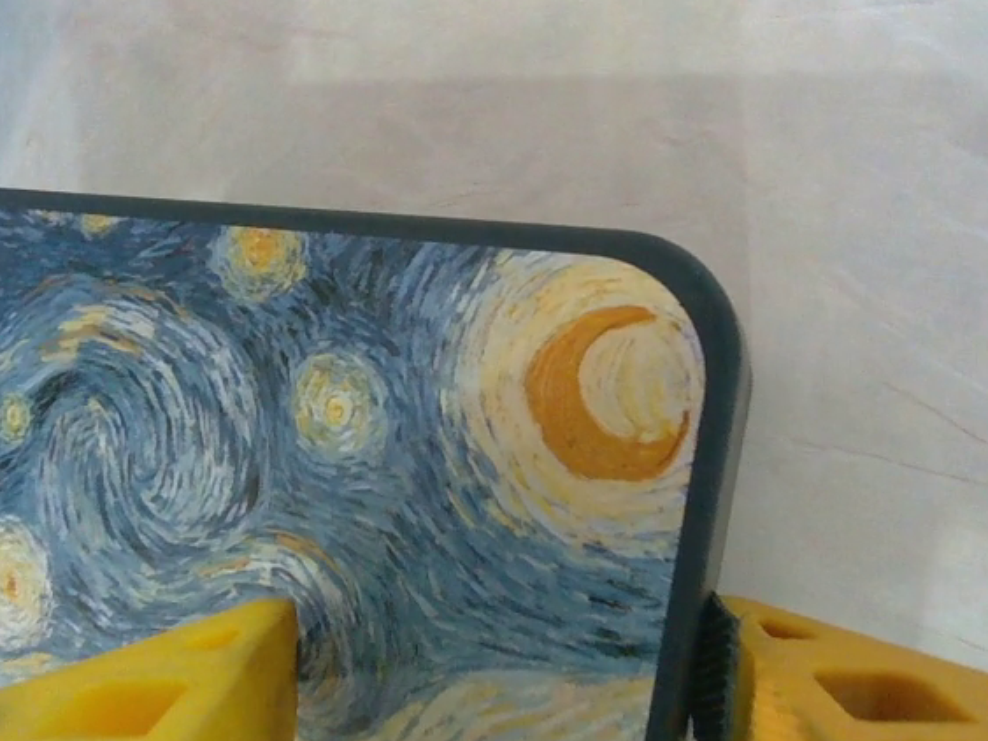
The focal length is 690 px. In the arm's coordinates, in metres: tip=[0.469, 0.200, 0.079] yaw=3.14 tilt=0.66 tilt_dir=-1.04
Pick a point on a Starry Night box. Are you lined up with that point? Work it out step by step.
Starry Night box: pixel (450, 434)
Where the gripper would land if lowered vertically: (497, 640)
Offset right in the image ≈ -0.003 m
Offset up in the image ≈ 0.027 m
Image right, in the arm's axes = (cos(yaw), sin(yaw)) = (cos(3.14), sin(3.14)) = (-1.000, 0.002)
Image up, in the arm's axes = (-sin(yaw), cos(yaw)) = (-0.002, -1.000)
Move = offset right × image right + offset up × image up = -0.003 × (-1.000, 0.002) + 0.027 × (-0.002, -1.000) = (0.003, -0.027) m
Target = tip + move = (0.469, 0.200) + (0.003, -0.027) = (0.472, 0.173) m
Distance to move = √(0.003² + (-0.027)²) = 0.027 m
Lined up (within 0.02 m)? 0.027 ≥ 0.02, so no
